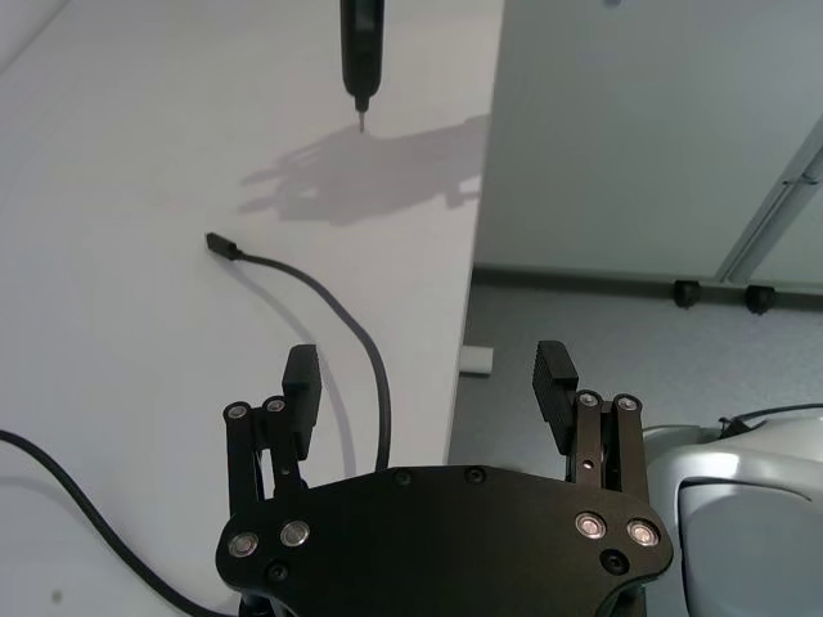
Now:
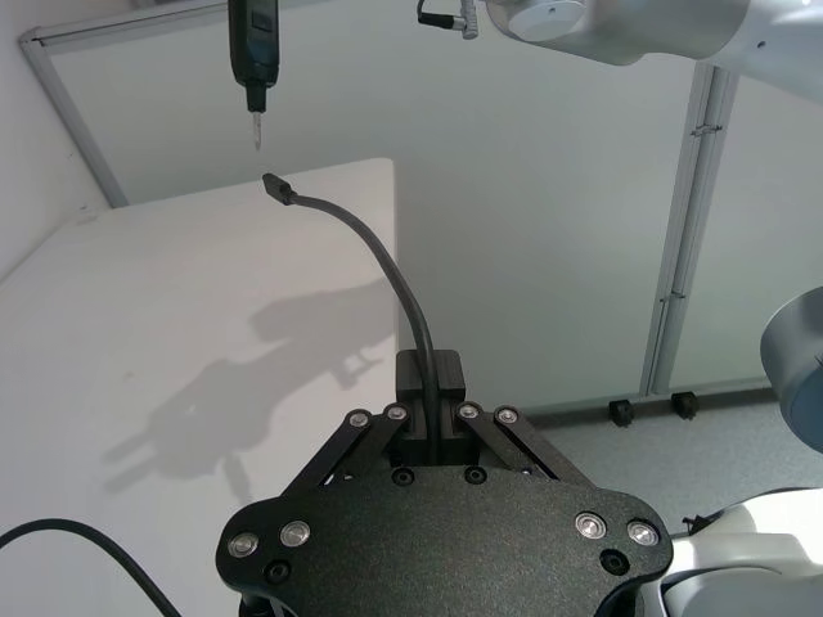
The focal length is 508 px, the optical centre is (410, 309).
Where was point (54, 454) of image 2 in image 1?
[79, 275]
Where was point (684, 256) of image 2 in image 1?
out of view
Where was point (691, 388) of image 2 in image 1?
[773, 284]
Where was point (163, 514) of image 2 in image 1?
[186, 373]
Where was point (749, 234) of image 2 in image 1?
out of view
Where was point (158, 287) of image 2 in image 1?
[200, 82]
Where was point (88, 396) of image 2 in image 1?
[115, 211]
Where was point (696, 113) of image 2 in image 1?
out of view
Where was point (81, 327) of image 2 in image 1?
[113, 120]
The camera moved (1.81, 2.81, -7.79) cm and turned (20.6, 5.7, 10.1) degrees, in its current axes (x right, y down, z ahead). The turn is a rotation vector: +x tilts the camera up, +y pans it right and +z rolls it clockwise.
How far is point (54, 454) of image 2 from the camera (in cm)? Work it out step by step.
Same point in image 1: (79, 275)
Lens distortion: small
Without the rotation = (79, 275) rotated by (-20.6, -5.7, -10.1) degrees = (-8, 540)
Shift in y = 540 - 454 = 86 px
Pixels from centre = 540 - 309 = 231 px
Depth = (focal length * move down - pixels from centre * move ahead) / shift = (508 * 2.81 - 231 * (-7.79)) / 86 = (1427.48 - (-1799.49)) / 86 = 3226.97 / 86 = 37.5 cm
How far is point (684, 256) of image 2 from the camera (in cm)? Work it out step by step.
Same point in image 1: out of view, so can't triangulate
Estimated depth ≈ 97.4 cm
